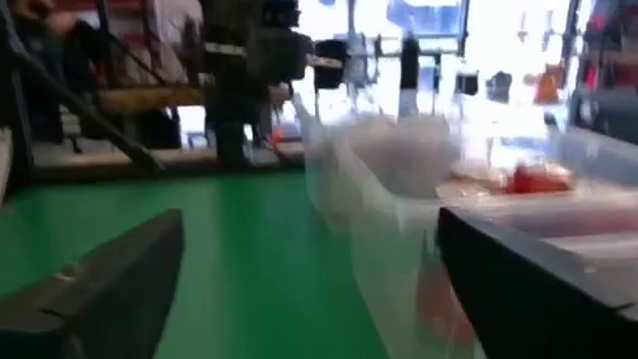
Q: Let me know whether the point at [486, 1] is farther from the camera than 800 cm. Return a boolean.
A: False
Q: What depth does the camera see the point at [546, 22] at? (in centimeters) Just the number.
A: 300.2
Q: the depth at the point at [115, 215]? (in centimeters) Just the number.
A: 52.8
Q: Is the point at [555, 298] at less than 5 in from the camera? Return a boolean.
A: True
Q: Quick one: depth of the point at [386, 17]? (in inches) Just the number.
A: 125.6
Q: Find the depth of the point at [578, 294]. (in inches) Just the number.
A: 2.7
